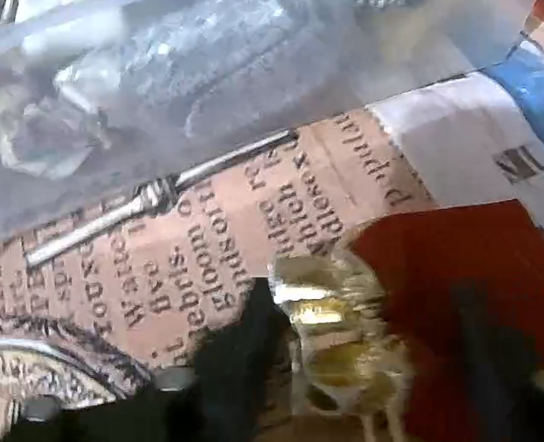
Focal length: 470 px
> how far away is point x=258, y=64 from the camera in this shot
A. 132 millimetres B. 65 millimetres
A
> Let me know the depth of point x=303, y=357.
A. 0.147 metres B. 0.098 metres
B
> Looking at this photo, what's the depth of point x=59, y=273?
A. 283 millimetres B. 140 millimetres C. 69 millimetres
B
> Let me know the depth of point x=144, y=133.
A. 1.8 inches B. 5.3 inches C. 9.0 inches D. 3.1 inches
B
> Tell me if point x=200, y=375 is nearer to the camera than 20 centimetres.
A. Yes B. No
A
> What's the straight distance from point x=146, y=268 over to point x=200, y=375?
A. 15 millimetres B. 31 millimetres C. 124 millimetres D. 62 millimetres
D
